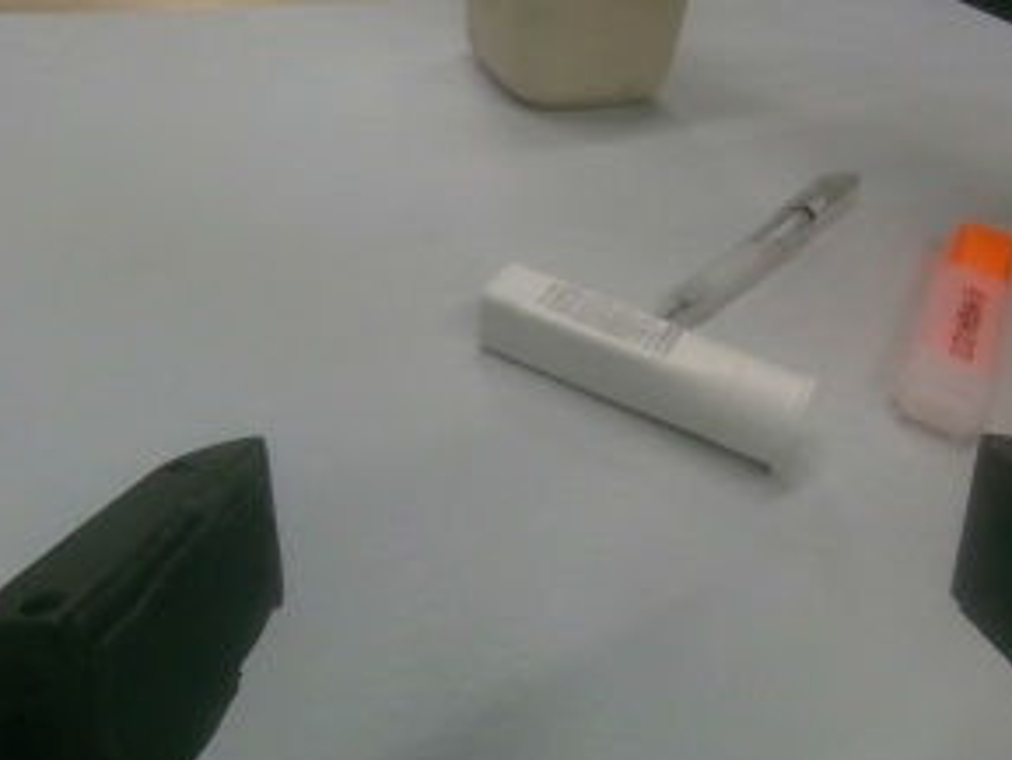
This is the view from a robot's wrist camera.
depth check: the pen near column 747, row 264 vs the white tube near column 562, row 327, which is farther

pen

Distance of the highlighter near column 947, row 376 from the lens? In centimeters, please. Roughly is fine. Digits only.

21

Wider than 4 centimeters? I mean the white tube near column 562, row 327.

no

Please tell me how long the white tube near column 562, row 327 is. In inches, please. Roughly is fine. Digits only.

3

